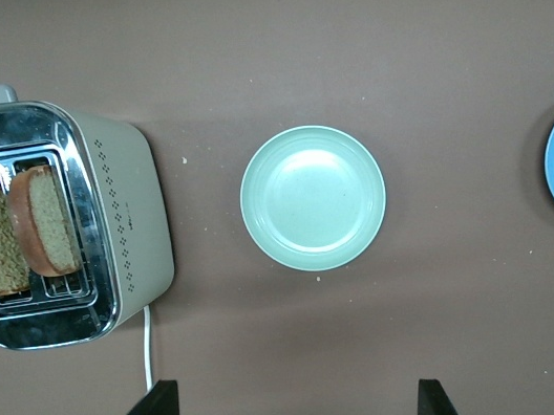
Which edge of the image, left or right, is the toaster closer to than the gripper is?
left

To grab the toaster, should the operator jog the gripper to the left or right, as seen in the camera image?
left

